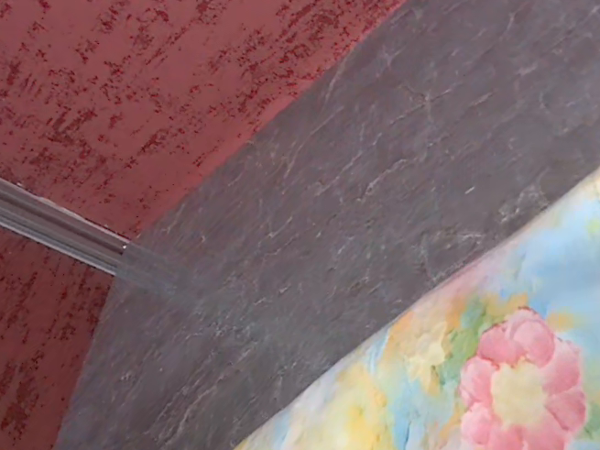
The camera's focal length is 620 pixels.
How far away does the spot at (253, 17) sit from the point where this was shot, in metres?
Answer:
0.583 m
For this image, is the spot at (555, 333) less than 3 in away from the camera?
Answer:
no
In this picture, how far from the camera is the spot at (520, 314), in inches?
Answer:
7.9 in
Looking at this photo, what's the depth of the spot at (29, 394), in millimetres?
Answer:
805 mm
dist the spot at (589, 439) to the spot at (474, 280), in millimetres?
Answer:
76 mm
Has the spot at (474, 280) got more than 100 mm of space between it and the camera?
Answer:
yes
